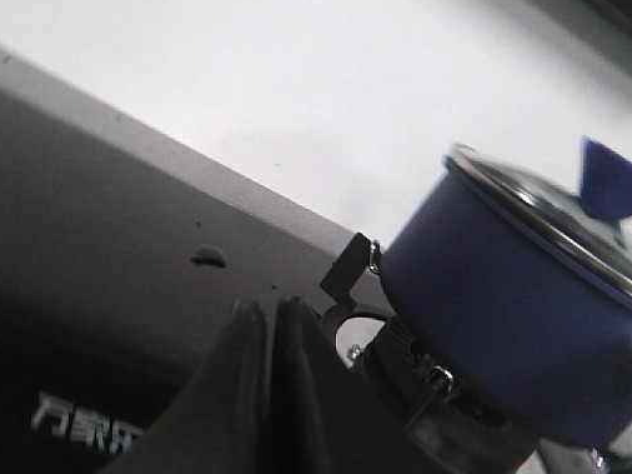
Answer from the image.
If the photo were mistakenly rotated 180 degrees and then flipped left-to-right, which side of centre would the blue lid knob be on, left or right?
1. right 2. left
1
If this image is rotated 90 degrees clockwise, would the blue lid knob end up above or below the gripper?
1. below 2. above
1
